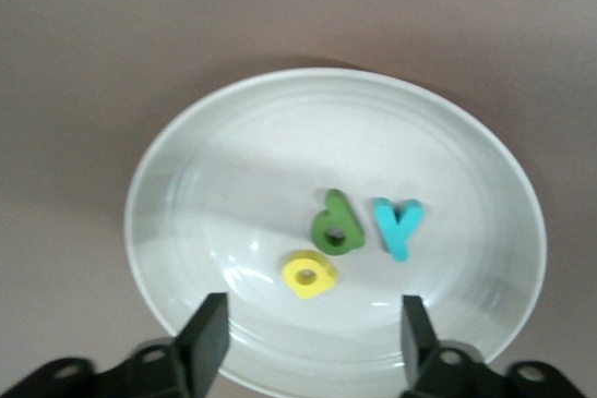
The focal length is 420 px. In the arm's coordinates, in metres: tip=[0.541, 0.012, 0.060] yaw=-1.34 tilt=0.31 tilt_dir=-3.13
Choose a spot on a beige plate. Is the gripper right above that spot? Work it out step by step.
Beige plate: at (169, 181)
Where the gripper would land: (329, 237)
Error right in the picture ≈ -0.075 m
Error up in the picture ≈ 0.032 m
Picture right, in the arm's axes = (cos(yaw), sin(yaw)) = (cos(-1.34), sin(-1.34)) = (0.229, -0.973)
Picture up, in the arm's axes = (-sin(yaw), cos(yaw)) = (0.973, 0.229)
Move = error right × picture right + error up × picture up = -0.075 × (0.229, -0.973) + 0.032 × (0.973, 0.229) = (0.014, 0.080) m
Goal = tip + move = (0.541, 0.012) + (0.014, 0.080) = (0.555, 0.092) m
Length of the move = √(0.014² + 0.080²) = 0.081 m
Lined up (within 0.02 m)? 0.081 ≥ 0.02, so no
